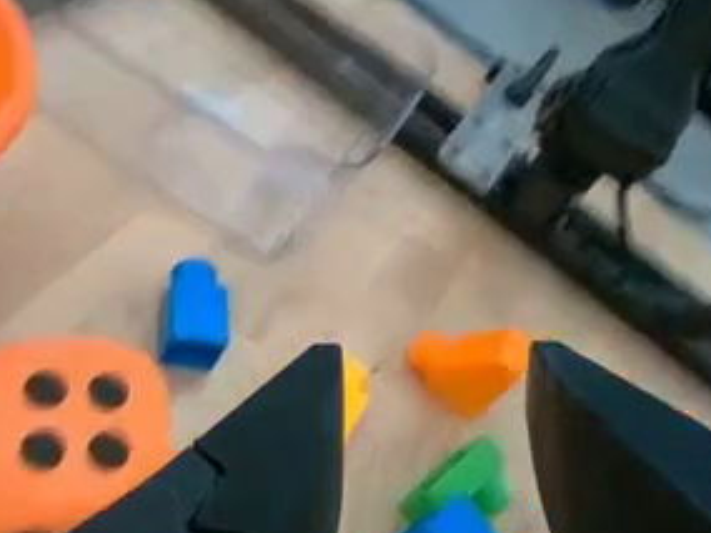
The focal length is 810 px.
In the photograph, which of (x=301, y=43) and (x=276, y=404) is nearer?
(x=276, y=404)

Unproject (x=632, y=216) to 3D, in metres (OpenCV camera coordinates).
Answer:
(0.247, -0.045, 0.721)

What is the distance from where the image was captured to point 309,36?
653mm

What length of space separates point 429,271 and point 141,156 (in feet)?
0.703

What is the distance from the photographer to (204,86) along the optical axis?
0.588 metres

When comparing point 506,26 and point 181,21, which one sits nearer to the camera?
point 181,21

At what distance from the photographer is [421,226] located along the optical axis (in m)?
0.607

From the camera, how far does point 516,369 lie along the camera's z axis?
478mm

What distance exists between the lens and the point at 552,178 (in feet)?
2.043

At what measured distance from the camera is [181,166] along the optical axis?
535 mm

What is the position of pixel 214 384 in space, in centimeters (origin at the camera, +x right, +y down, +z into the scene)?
(-7.9, 6.5, 45.4)

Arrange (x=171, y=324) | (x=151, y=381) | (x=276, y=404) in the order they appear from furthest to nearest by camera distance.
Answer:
1. (x=171, y=324)
2. (x=151, y=381)
3. (x=276, y=404)

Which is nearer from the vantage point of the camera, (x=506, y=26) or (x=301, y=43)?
(x=301, y=43)

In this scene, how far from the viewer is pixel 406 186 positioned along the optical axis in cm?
62.5

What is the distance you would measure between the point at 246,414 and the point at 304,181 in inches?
19.75

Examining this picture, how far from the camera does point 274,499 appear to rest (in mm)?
65

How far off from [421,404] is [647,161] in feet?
0.771

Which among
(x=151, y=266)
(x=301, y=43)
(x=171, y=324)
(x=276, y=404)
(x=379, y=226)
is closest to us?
(x=276, y=404)

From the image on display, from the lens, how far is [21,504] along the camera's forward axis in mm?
302

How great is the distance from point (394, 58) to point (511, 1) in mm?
2263

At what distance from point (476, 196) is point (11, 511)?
43.3 cm

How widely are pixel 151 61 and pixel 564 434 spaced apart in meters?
0.544

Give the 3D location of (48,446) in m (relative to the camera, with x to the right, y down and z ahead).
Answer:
(-0.118, 0.069, 0.315)
